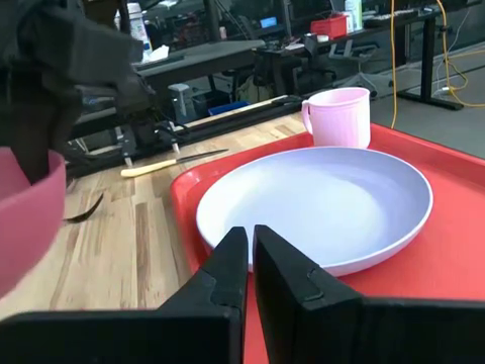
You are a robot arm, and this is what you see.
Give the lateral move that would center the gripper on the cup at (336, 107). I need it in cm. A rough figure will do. Right by 16 cm.
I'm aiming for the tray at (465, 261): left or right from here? Right.
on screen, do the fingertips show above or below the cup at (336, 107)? Below.
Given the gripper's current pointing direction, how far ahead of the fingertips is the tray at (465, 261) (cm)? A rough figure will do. 14 cm.
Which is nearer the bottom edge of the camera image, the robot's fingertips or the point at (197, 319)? The point at (197, 319).
